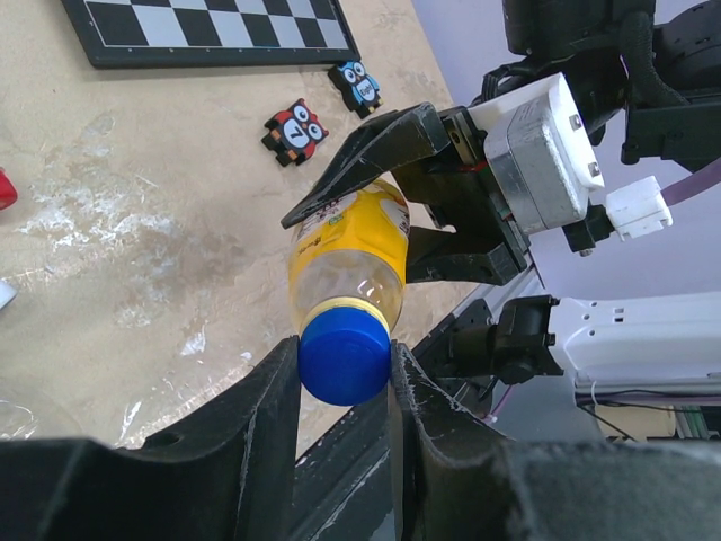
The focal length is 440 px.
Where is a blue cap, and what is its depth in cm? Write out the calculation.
Pixel: (344, 357)
Endpoints: (344, 308), (344, 405)
Size in the image = 405 - 308 = 97 px
Real size ≈ 3.0 cm
Distance = focal length × real size / size in the image = 440 × 3.0 / 97 = 13.6 cm
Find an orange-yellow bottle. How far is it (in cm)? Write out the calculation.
Pixel: (346, 267)
Endpoints: (289, 287), (403, 295)
Size in the image = √((403 - 289)² + (295 - 287)²) = 114 px
Real size ≈ 4.6 cm
Distance = focal length × real size / size in the image = 440 × 4.6 / 114 = 17.8 cm
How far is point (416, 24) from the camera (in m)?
0.691
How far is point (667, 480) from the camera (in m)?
0.031
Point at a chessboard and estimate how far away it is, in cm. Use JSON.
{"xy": [121, 33], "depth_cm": 34.8}
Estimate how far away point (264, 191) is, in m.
0.435
